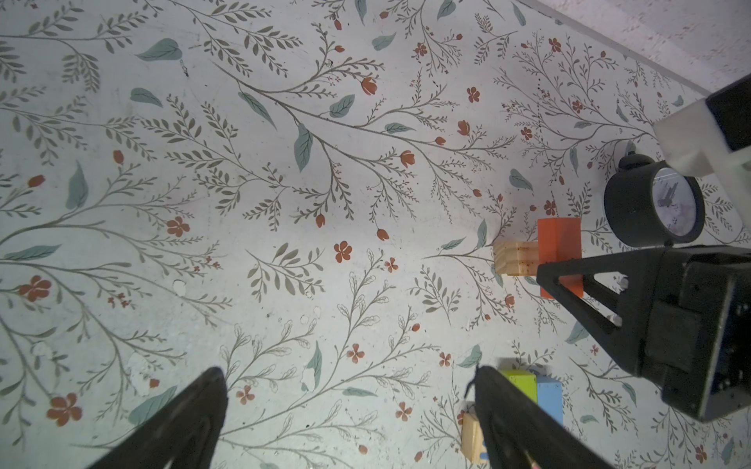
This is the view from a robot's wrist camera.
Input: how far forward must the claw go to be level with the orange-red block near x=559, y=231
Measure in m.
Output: Roughly 0.122 meters.
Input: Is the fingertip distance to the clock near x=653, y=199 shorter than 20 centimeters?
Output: no
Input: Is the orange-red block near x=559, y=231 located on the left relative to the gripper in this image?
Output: no
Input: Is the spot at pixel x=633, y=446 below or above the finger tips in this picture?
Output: Below.
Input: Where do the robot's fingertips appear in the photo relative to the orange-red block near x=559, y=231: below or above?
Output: Below.
